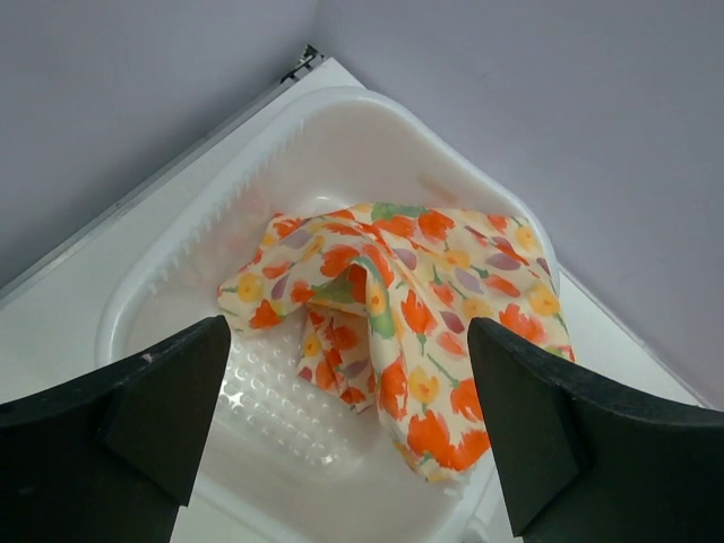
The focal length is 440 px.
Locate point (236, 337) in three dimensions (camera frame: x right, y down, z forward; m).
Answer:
(-0.125, 0.058, 0.431)

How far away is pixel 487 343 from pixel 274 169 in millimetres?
288

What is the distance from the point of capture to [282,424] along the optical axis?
0.426 metres

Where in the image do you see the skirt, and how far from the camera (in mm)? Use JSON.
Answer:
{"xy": [419, 283], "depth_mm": 387}

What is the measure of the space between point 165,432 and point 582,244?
22.63 inches

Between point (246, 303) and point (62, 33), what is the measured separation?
232mm

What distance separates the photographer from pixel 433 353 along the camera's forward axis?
0.361 meters

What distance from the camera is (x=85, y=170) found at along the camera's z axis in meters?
0.389

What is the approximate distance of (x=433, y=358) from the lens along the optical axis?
1.178 ft

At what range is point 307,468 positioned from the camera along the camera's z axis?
422 millimetres

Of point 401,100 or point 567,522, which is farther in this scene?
point 401,100

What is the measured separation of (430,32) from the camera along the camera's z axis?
48.0 centimetres

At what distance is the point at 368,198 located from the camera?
1.616ft

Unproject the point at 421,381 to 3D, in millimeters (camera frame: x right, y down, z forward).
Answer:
(44, 80, 343)

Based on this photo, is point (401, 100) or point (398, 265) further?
point (401, 100)

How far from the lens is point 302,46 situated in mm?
582

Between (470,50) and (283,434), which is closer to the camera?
(283,434)

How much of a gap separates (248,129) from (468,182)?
269 mm
